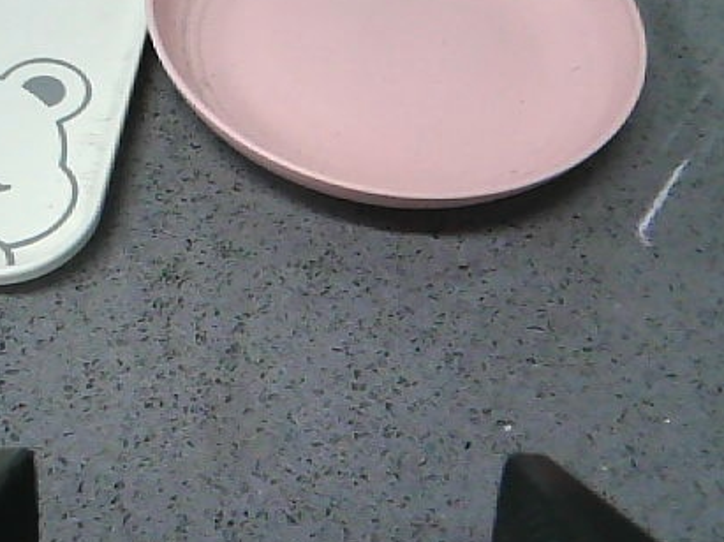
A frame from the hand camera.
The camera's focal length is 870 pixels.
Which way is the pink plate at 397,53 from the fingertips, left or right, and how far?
5.5 cm right or so.
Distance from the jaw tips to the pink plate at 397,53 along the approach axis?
Around 27.7 cm forward.
